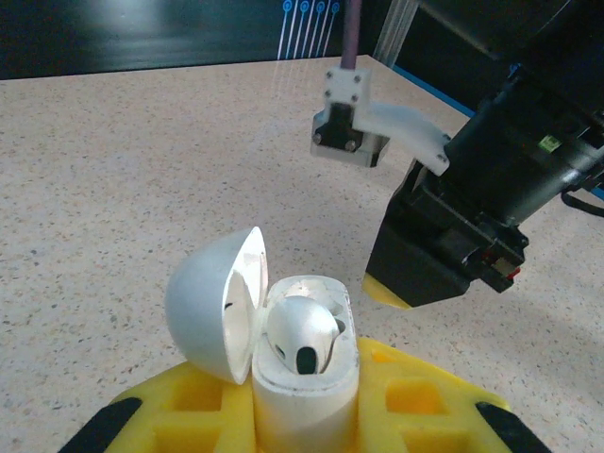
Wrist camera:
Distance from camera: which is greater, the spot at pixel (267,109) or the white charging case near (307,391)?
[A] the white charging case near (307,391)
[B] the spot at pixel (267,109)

B

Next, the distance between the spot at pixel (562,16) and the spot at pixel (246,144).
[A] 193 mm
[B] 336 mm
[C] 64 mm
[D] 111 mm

B

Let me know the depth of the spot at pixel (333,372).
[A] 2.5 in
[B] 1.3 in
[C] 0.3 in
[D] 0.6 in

A

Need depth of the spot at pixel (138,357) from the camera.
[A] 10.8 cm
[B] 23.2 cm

B

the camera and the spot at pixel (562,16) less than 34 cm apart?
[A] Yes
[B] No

A

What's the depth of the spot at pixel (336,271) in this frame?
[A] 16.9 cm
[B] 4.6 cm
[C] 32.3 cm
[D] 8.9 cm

C

